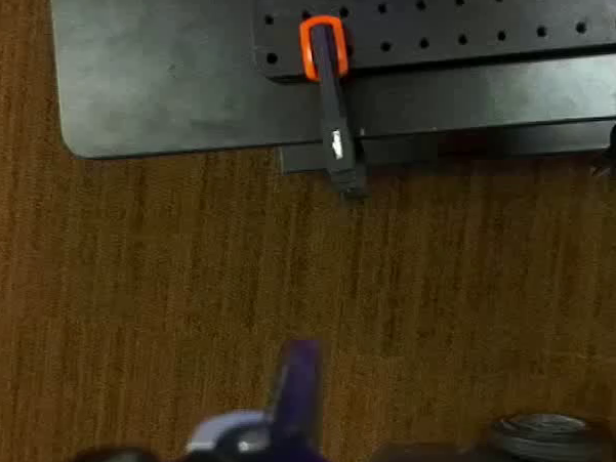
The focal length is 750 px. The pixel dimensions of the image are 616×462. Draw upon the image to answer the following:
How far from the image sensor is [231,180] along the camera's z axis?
51.21 inches

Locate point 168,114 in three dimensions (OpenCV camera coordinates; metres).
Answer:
(-0.095, -0.080, 0.541)

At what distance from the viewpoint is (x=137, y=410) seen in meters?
1.293

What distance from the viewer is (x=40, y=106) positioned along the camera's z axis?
1364 millimetres

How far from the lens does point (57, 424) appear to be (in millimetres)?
1312

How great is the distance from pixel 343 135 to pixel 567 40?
5.70 inches

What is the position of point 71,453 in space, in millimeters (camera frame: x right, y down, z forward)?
(-401, 380, 1300)

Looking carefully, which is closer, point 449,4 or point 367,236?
point 449,4

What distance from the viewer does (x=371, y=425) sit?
124.0cm

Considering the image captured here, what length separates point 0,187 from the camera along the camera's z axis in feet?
4.477

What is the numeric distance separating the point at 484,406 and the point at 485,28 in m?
0.882

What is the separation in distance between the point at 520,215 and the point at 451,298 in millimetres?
177

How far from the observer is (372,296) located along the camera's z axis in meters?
1.252

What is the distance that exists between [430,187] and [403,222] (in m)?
0.074

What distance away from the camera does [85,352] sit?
1319 mm

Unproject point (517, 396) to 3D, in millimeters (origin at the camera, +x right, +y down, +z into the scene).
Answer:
(346, 275, 1205)

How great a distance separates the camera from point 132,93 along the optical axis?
0.547 metres

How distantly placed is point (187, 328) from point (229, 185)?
0.253 m

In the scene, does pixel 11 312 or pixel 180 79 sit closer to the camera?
pixel 180 79

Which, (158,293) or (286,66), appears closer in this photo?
(286,66)
